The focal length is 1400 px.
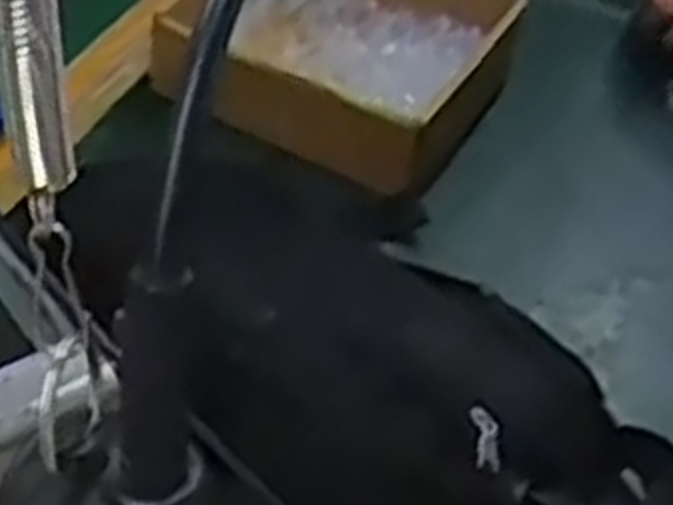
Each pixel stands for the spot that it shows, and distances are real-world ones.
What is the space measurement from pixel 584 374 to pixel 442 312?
0.071 metres

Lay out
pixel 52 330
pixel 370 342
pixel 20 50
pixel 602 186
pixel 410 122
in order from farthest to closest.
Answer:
pixel 602 186 > pixel 410 122 > pixel 370 342 > pixel 52 330 > pixel 20 50

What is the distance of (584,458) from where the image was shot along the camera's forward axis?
0.548 metres

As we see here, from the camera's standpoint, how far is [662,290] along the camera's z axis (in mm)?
629

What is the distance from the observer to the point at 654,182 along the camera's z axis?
2.152 ft

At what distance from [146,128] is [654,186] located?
24.7 cm

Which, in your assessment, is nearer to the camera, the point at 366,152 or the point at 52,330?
the point at 52,330

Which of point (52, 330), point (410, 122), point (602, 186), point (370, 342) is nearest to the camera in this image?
point (52, 330)

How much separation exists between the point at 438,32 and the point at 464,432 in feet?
0.807

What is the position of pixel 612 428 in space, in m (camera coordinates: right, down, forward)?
(0.107, 0.069, 0.563)

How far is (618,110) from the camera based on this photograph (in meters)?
0.697

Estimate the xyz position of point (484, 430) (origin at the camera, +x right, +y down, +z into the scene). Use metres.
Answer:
(0.053, 0.064, 0.510)

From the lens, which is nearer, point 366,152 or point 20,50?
point 20,50

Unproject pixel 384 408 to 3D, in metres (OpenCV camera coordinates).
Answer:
(0.017, 0.057, 0.515)

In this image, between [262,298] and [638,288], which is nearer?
[262,298]

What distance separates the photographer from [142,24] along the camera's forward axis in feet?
2.253

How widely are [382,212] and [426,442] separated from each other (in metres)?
0.171

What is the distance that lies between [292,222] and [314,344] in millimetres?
121

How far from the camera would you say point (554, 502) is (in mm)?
531

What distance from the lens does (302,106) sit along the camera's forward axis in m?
0.659

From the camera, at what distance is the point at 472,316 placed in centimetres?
55.5

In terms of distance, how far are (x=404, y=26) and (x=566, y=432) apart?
239mm

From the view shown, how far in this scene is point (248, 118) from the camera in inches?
26.98
